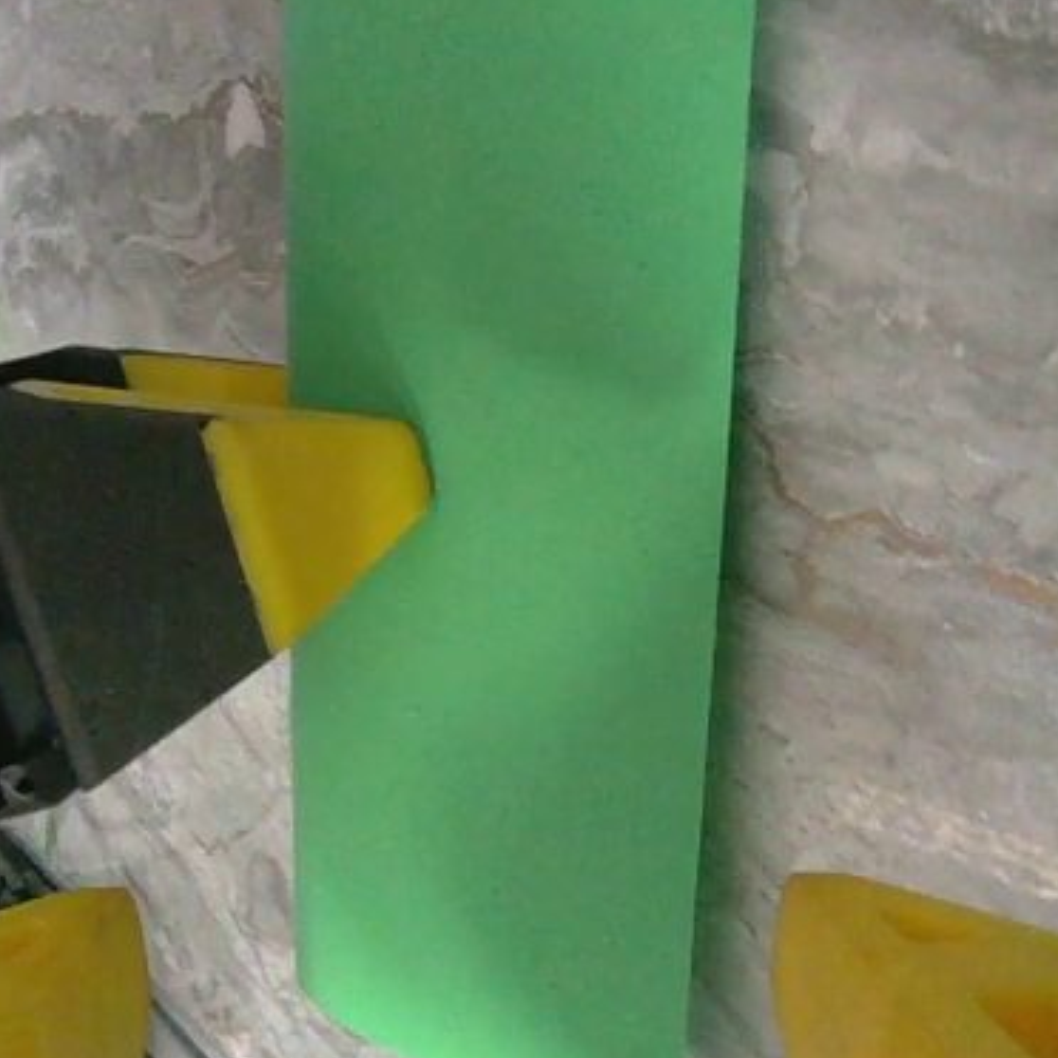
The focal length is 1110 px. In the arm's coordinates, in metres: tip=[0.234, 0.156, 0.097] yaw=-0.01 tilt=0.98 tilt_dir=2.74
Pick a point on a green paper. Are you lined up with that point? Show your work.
Green paper: pixel (516, 58)
Spot straight below the gripper: (990, 731)
Offset right in the picture: about -0.071 m
Offset up in the picture: about 0.097 m
Picture right, in the arm's axes = (cos(yaw), sin(yaw)) = (cos(-0.01), sin(-0.01)) = (1.000, -0.010)
Picture up, in the arm's axes = (-sin(yaw), cos(yaw)) = (0.010, 1.000)
Move = offset right * picture right + offset up * picture up = -0.071 * (1.000, -0.010) + 0.097 * (0.010, 1.000) = (-0.070, 0.098) m
Goal = tip + move = (0.234, 0.156) + (-0.070, 0.098) = (0.164, 0.254) m
Length of the move = sqrt((-0.070)^2 + 0.098^2) = 0.120 m
Lined up (within 0.02 m)? 0.120 >= 0.02, so no
